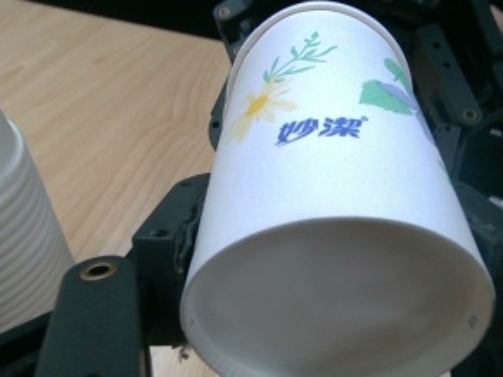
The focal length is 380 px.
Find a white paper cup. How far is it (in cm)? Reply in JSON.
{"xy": [337, 303], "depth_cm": 7.4}
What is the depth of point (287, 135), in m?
0.08
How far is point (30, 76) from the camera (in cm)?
34.5
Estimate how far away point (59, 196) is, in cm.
24.9
